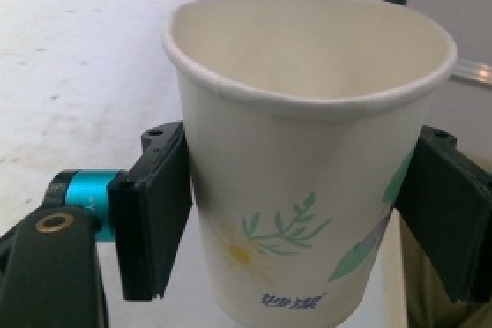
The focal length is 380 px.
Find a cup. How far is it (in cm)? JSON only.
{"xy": [313, 71], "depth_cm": 11.5}
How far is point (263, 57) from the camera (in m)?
0.112
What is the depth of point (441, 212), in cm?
8.3
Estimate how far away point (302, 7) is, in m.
0.106
